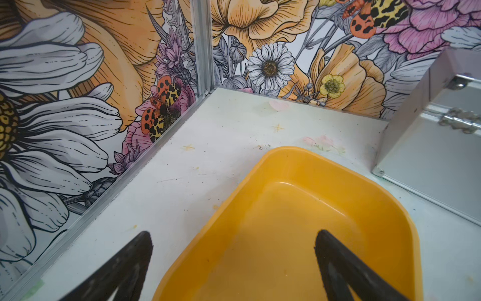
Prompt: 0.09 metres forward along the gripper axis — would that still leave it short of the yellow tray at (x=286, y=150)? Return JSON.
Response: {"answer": true}

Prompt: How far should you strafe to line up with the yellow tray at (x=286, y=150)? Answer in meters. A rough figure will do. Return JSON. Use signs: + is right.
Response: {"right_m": 0.07}

